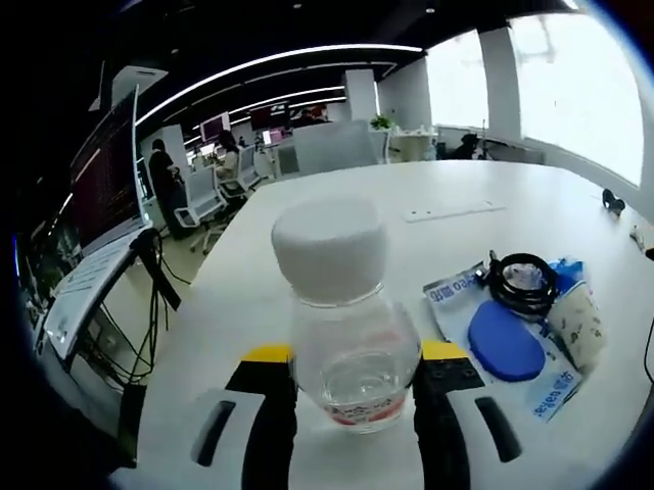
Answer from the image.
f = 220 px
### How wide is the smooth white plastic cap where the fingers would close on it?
It measures about 0.030 metres.

